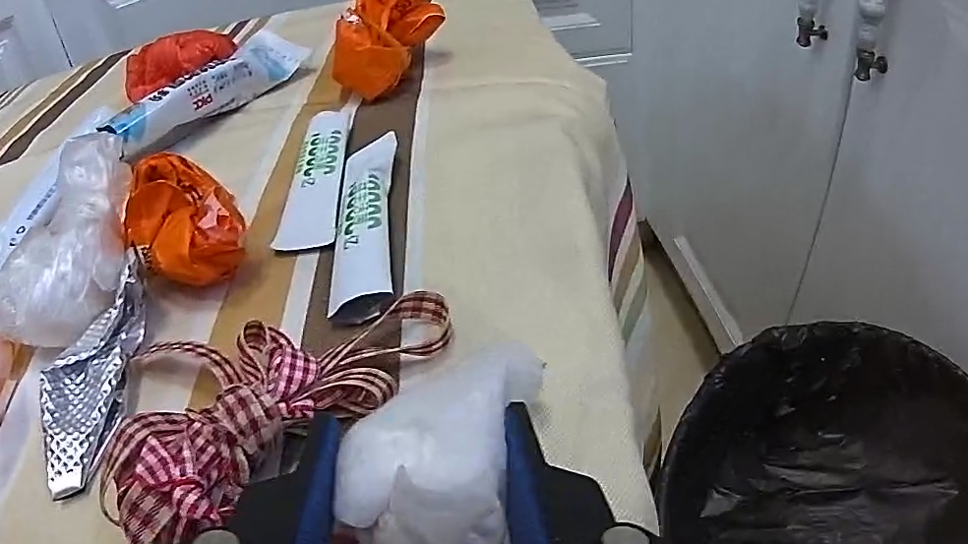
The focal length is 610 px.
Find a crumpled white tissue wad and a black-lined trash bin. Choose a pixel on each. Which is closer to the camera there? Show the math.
Crumpled white tissue wad: pixel (430, 486), depth ≈ 9.9 cm
Black-lined trash bin: pixel (853, 486), depth ≈ 32.6 cm
Comparison: 9.9 < 32.6
Answer: crumpled white tissue wad
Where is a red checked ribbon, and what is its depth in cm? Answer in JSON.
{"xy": [253, 417], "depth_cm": 12.9}
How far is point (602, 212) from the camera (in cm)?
21.6
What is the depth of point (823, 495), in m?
0.33
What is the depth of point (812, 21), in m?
0.39
